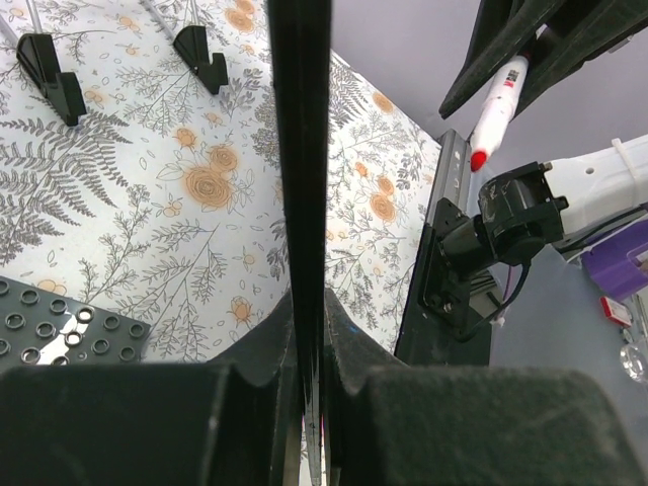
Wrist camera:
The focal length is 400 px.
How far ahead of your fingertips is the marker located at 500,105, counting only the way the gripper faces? 0.9 inches from the fingertips.
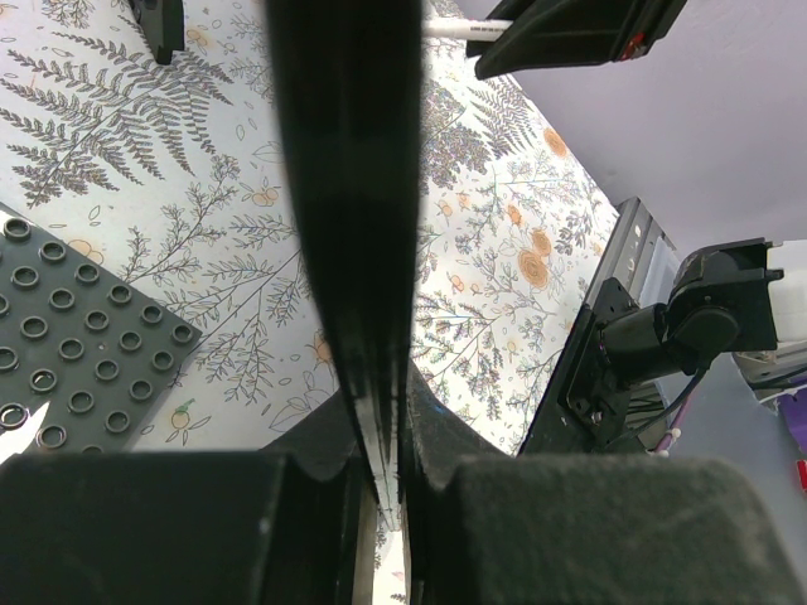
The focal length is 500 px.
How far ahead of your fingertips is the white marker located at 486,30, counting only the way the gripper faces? 8.3 inches from the fingertips.
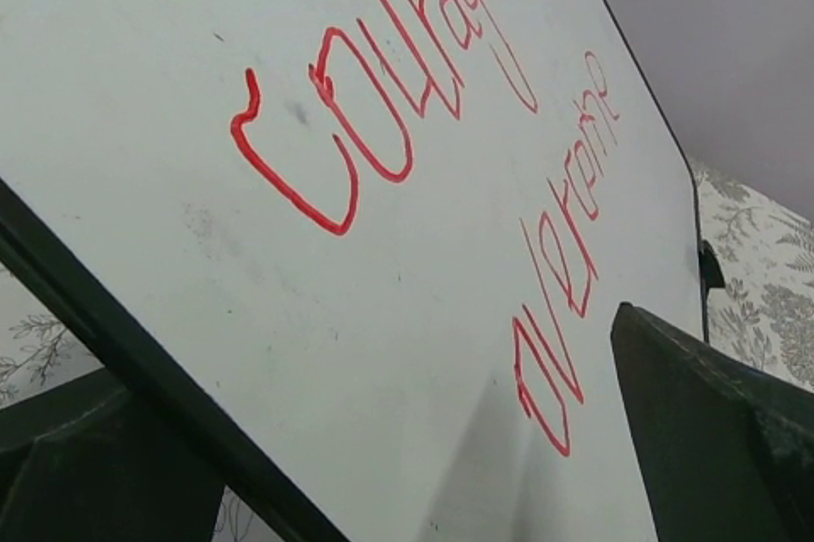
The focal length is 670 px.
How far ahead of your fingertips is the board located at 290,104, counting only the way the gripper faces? 1.0 inches from the fingertips.
